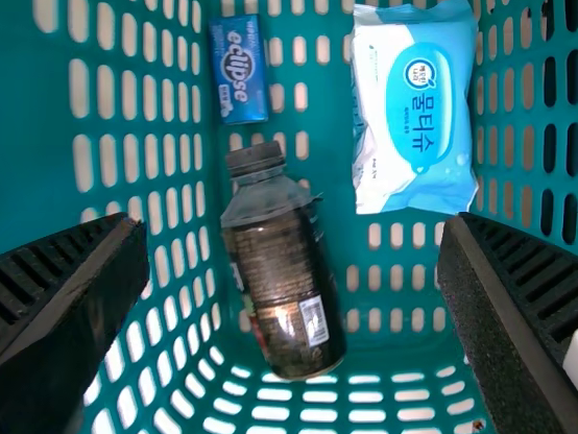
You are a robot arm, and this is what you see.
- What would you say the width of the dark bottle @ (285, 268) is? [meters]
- 0.06m
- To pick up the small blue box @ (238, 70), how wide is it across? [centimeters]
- 4cm
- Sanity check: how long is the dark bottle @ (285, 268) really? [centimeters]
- 16cm
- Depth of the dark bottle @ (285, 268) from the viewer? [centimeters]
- 27cm
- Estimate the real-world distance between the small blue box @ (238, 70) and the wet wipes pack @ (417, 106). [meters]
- 0.13m
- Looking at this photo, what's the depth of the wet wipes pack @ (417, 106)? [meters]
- 0.27m
